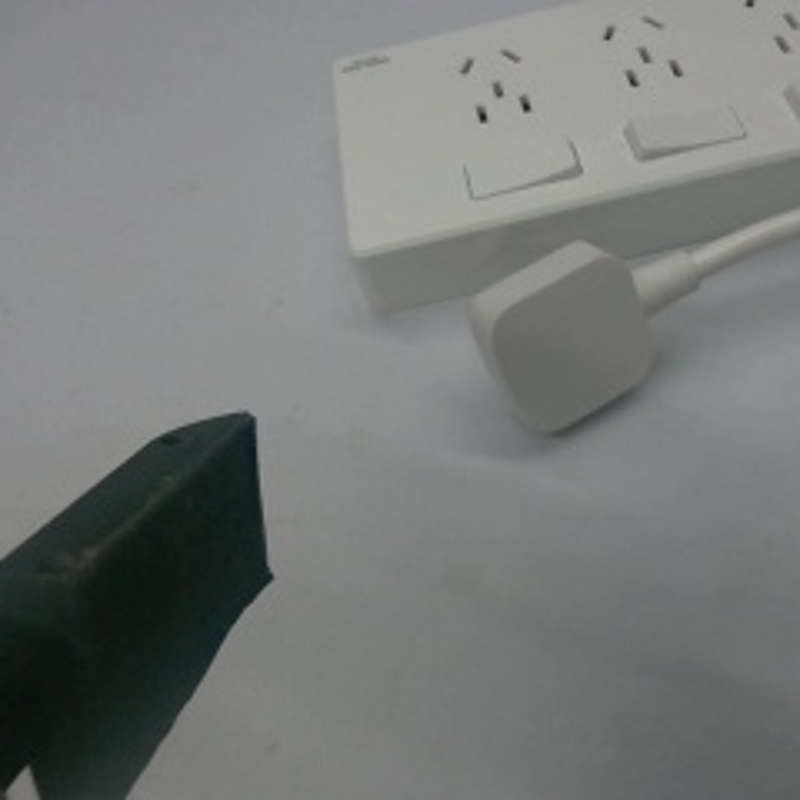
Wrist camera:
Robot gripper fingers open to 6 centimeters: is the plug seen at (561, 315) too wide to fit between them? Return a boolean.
false
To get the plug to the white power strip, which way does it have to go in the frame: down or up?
up
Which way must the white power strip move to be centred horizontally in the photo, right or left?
left
